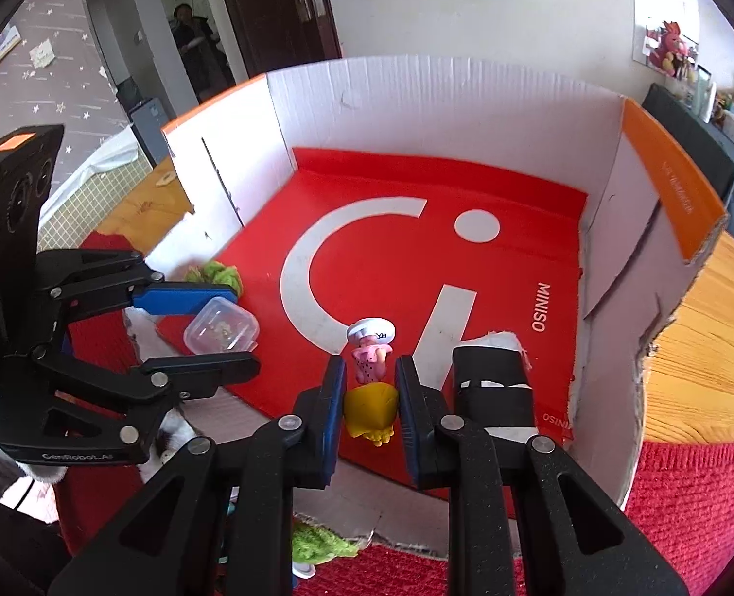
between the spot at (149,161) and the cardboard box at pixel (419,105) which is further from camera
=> The spot at (149,161) is farther.
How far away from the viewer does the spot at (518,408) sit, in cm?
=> Somewhere near 10.0 cm.
